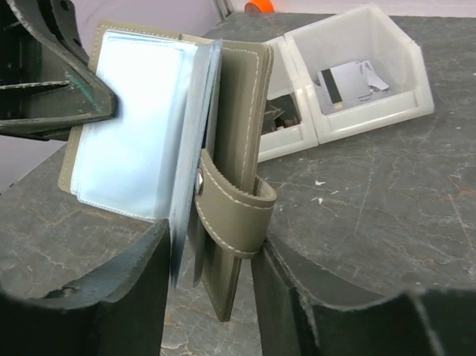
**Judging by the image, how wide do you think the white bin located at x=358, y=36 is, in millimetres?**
121 mm

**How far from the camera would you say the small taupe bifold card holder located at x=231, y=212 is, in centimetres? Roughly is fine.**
11 cm

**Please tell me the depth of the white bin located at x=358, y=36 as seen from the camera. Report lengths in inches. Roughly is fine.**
19 in

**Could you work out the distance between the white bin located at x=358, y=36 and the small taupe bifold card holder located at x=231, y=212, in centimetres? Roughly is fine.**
46 cm

